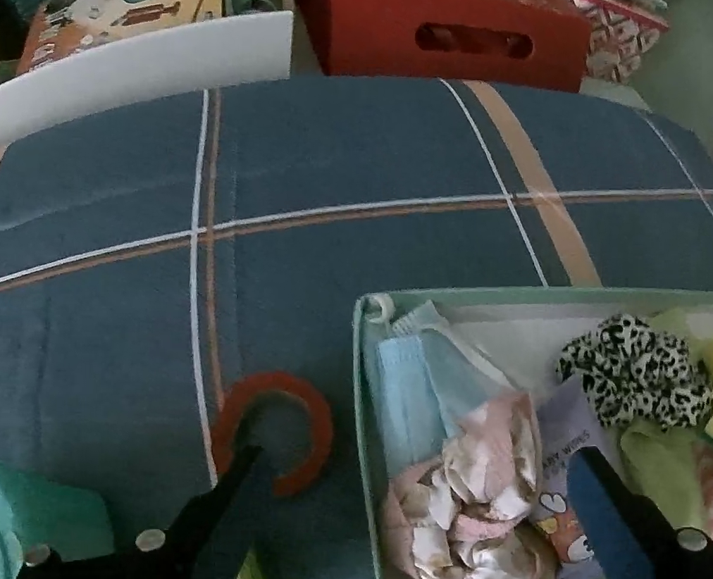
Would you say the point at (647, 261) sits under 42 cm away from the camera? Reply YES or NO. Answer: YES.
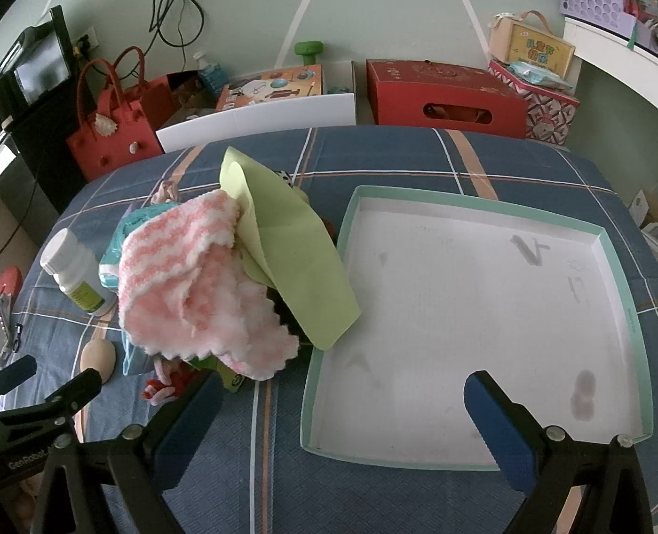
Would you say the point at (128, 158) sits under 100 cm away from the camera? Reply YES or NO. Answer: YES.
